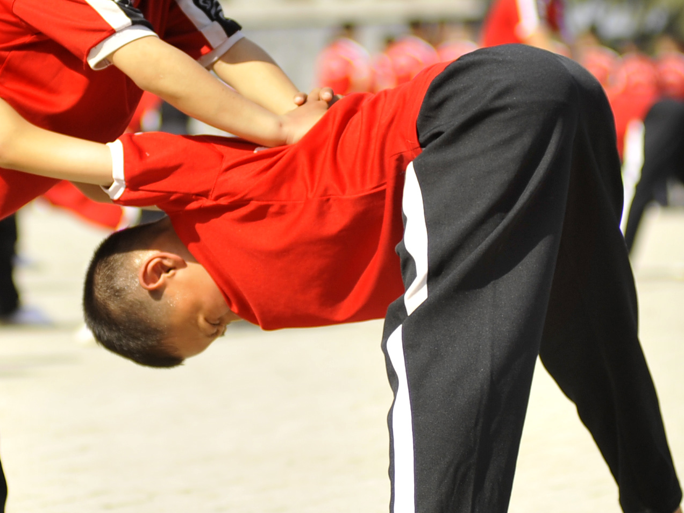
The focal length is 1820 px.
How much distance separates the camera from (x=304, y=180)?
12.3 ft

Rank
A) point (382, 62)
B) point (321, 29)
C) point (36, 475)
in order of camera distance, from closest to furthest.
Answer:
point (36, 475)
point (382, 62)
point (321, 29)

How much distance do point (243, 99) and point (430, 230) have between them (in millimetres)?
509

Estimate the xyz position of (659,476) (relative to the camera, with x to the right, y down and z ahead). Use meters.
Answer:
(0.74, 0.51, 4.33)

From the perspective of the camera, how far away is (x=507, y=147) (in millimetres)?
3704

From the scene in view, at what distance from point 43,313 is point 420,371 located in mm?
8908

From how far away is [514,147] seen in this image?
3704 millimetres

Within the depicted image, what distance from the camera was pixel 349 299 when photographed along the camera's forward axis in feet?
12.7

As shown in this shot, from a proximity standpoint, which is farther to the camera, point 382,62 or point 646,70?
point 382,62

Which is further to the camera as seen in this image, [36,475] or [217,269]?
[36,475]

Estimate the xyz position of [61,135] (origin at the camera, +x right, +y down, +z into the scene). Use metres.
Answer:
(-0.62, -0.27, 3.99)

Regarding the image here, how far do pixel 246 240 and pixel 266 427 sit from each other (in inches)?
155

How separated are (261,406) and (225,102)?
455 centimetres

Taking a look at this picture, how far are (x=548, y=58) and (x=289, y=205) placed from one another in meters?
0.62

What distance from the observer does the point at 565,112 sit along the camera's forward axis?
3756mm

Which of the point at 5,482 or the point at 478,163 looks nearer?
the point at 478,163

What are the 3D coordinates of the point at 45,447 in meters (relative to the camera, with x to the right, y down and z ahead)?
(-1.16, 0.75, 7.15)

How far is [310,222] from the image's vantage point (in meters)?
3.74

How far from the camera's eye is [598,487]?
242 inches

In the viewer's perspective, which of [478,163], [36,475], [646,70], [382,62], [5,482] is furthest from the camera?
[382,62]

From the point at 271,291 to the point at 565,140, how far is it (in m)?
0.68

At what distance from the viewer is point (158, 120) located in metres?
18.9

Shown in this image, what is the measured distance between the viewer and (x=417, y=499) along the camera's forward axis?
12.1ft
